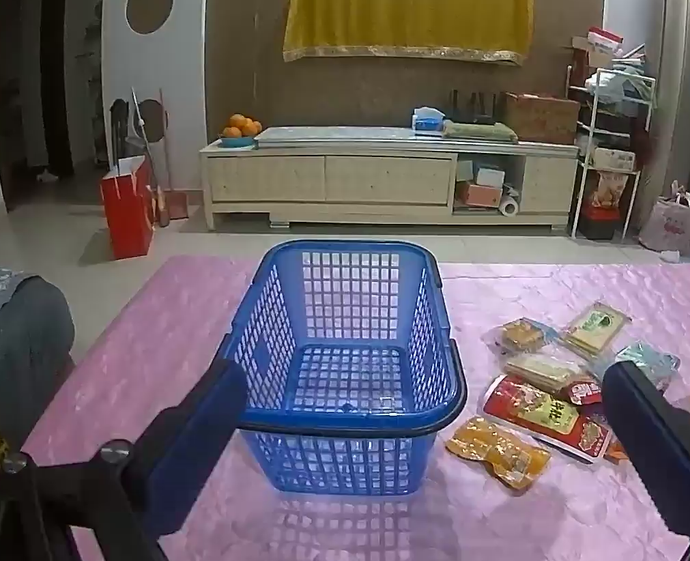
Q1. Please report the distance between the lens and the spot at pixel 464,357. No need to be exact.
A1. 49cm or so.

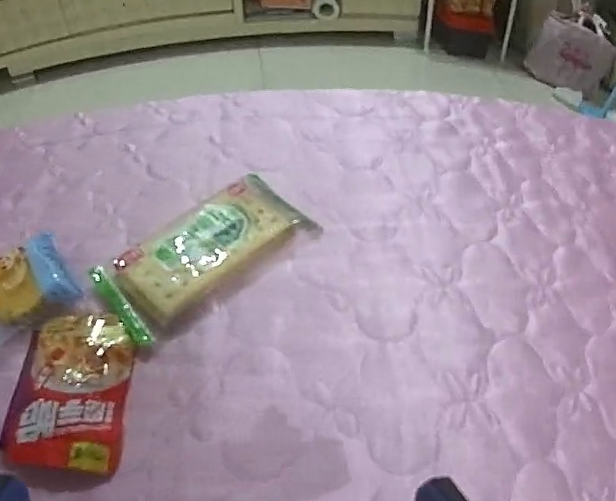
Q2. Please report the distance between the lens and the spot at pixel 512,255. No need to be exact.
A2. 30cm or so.

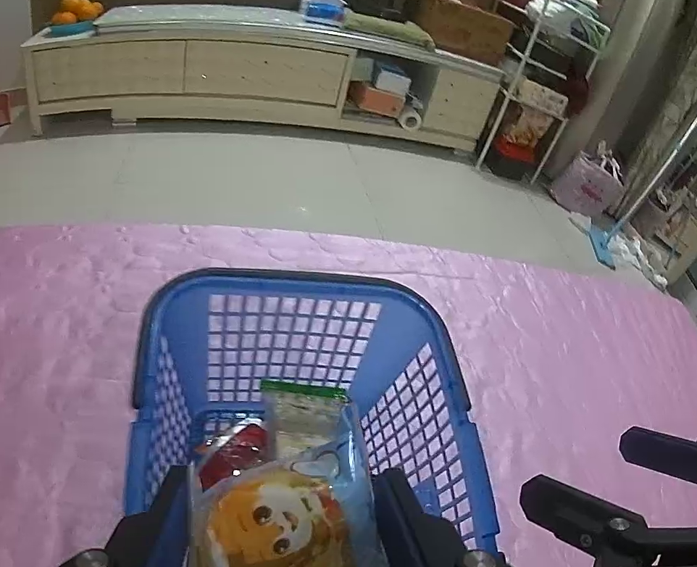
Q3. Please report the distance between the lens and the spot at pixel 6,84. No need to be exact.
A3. 137cm or so.

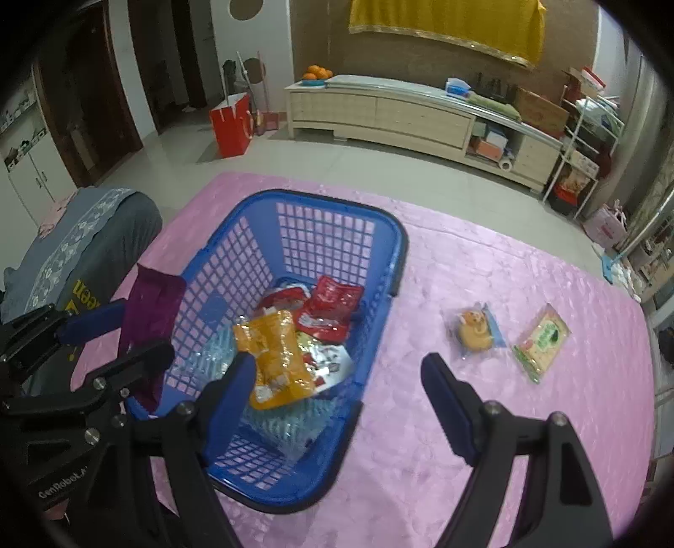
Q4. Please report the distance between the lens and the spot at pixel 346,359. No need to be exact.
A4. 25cm or so.

